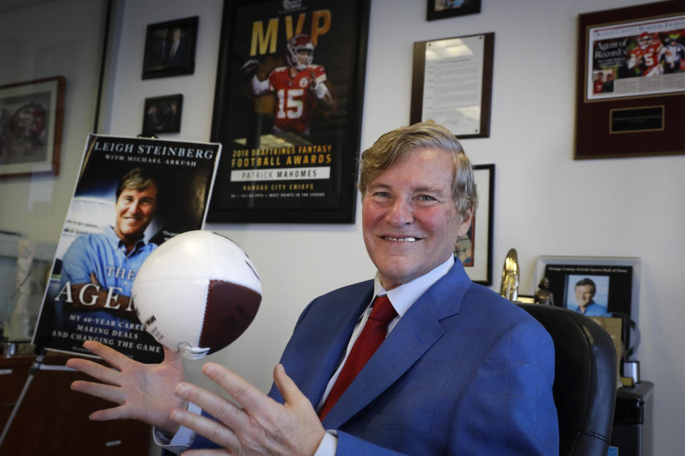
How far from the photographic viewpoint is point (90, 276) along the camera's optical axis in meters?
2.33

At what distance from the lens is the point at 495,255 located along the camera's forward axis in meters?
2.16

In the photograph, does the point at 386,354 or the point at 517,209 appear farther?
the point at 517,209

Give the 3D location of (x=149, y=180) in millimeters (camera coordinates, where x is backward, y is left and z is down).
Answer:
(-2430, 828, -203)

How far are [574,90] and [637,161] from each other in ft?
1.15

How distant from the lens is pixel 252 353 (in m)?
2.60

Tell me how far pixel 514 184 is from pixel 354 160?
685 mm

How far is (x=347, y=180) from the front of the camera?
2.49 metres

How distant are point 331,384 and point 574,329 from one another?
1.72 ft

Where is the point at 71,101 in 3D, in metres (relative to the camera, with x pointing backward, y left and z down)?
(-2.98, 1.43, -0.67)

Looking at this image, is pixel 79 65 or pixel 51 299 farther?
pixel 79 65

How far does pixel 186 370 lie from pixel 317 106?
4.69 feet

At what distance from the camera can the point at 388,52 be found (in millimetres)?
2506

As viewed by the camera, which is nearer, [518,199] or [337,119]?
[518,199]

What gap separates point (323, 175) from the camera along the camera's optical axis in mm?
2545

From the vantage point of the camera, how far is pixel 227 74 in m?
2.83

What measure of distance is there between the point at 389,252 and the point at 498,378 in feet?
1.33

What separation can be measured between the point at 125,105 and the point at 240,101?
765mm

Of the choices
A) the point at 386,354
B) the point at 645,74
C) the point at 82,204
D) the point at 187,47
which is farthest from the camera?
the point at 187,47

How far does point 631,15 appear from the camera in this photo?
80.9 inches

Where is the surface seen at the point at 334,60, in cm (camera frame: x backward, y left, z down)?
(-260, 4, -77)

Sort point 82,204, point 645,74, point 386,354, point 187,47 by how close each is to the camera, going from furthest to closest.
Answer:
point 187,47 > point 82,204 > point 645,74 > point 386,354

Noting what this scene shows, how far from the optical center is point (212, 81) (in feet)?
9.51
